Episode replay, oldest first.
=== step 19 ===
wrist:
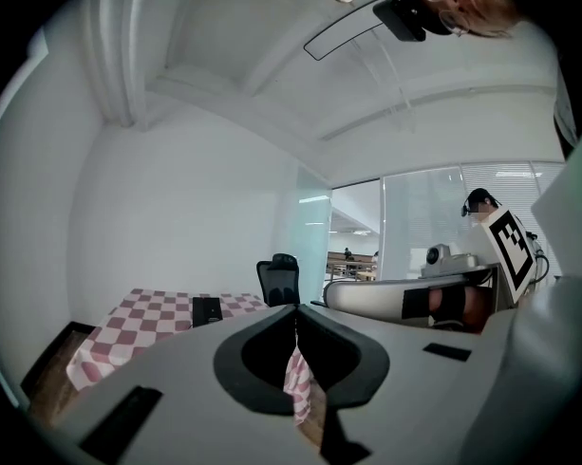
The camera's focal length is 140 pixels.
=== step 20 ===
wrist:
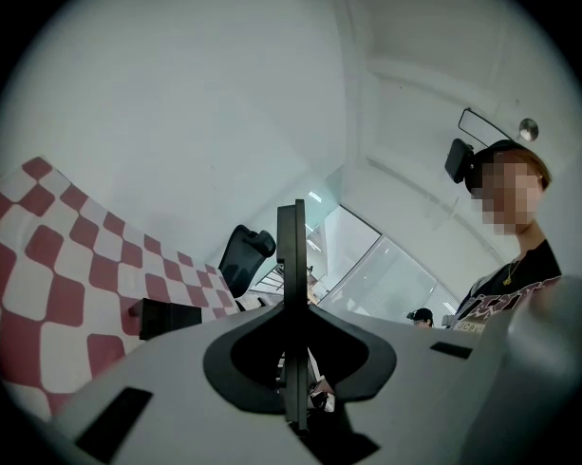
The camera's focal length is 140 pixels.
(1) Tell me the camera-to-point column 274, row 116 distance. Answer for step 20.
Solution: Around 0.89 metres.
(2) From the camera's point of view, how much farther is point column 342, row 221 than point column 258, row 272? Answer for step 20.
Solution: Around 0.61 metres, I think.
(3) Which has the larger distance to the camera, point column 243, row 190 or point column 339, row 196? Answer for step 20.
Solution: Point column 339, row 196 is the farther one.
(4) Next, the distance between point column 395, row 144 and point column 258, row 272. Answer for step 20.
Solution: Roughly 3.05 metres.
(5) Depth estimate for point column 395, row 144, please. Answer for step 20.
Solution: That's 1.83 metres.
